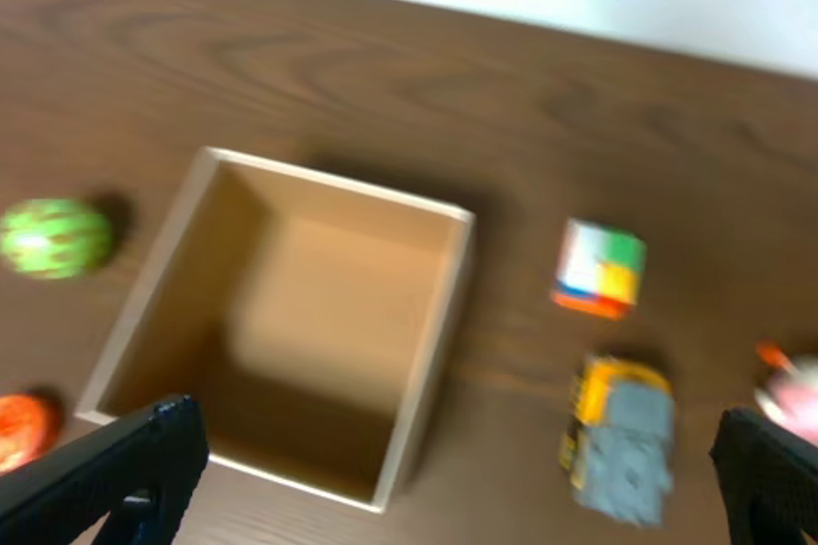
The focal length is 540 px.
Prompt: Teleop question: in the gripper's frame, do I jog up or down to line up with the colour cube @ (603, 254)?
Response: You'd move down.

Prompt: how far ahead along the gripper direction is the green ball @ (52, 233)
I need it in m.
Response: That'd be 0.297 meters.

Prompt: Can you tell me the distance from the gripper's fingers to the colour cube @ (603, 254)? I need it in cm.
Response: I estimate 31.5 centimeters.

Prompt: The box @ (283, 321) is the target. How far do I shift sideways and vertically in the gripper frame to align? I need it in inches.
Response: Aligning the claw with the box @ (283, 321) in the gripper frame takes 5.5 inches to the left and 6.5 inches down.

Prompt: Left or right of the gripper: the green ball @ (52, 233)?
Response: From what I can see, left.

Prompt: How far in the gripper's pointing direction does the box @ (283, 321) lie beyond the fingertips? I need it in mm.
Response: Roughly 295 millimeters.

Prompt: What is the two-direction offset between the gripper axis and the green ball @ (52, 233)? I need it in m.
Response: It's 0.304 meters to the left and 0.088 meters down.

